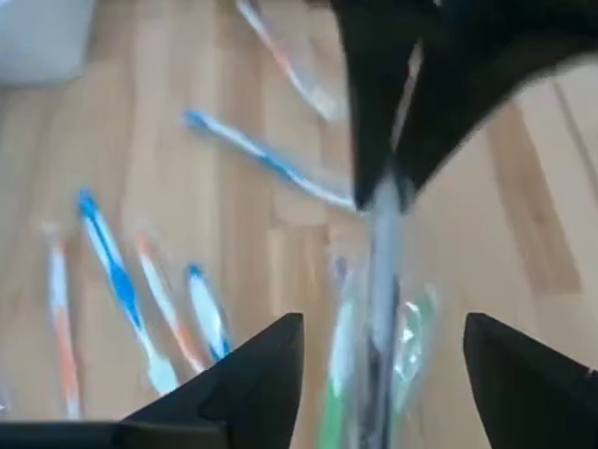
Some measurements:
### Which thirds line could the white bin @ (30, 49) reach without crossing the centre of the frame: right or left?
Left

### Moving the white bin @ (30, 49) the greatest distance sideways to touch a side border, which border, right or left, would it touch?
Right

